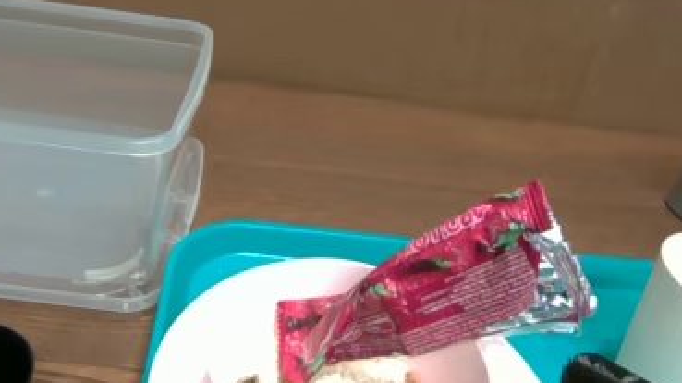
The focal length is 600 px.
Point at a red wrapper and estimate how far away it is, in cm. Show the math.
Pixel: (440, 284)
Edges: (277, 359), (570, 249)
Span in pixels = sqrt((570 - 277)^2 + (359 - 249)^2) = 313 px
Physical span: about 13.1 cm
Distance from the camera = focal length * physical span / span in pixels = 600 * 13.1 / 313 = 25.1 cm
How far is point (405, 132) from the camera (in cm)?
56.3
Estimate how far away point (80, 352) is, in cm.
29.6
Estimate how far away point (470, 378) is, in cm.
25.0
